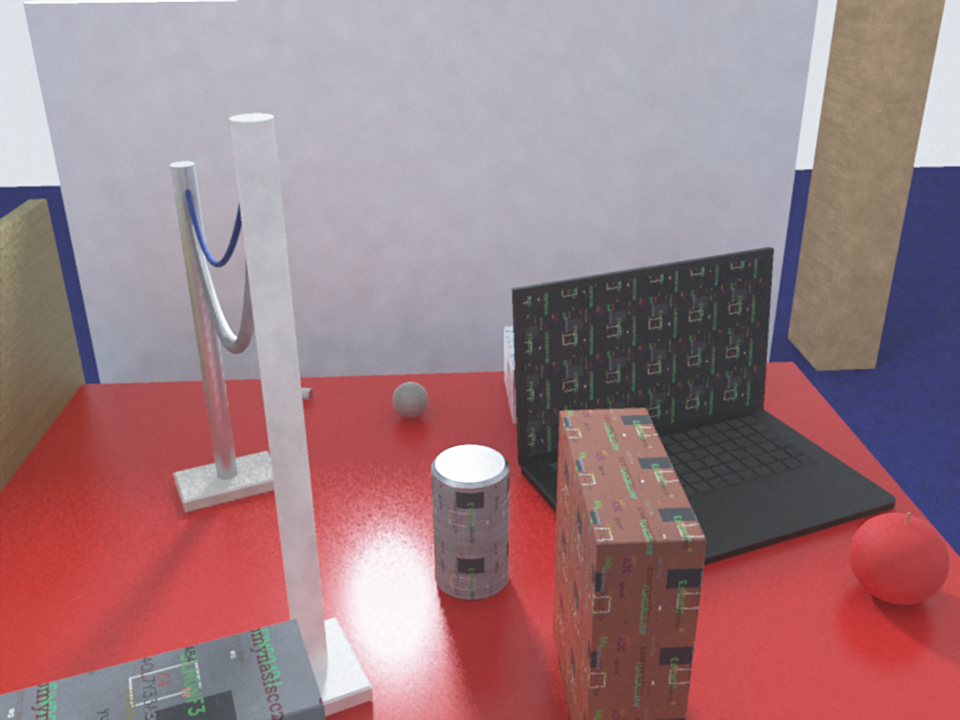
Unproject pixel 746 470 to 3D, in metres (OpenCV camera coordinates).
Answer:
(0.279, 0.116, 0.963)

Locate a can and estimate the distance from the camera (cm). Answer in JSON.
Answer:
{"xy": [471, 522], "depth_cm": 76.0}

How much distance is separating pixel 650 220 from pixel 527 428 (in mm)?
429

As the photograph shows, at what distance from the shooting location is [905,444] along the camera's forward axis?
8.181 feet

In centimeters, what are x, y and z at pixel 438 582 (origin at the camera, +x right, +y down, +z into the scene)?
(-3.6, 19.5, 80.8)

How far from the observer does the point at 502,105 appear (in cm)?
117.8

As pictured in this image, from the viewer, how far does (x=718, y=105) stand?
3.915 feet

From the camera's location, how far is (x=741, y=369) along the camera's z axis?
1058mm

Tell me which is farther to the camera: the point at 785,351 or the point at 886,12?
the point at 785,351

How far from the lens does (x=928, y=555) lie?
75.4 centimetres

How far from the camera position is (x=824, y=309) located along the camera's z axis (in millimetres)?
2834

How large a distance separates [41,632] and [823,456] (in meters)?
0.778

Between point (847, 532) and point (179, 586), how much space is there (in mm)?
626

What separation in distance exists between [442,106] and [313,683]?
35.02 inches

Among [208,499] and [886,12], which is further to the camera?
[886,12]

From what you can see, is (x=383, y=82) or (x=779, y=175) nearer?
(x=383, y=82)

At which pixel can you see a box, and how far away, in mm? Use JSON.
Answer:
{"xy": [623, 570], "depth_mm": 536}

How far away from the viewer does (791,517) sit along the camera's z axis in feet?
2.913

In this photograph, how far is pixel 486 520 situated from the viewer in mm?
762
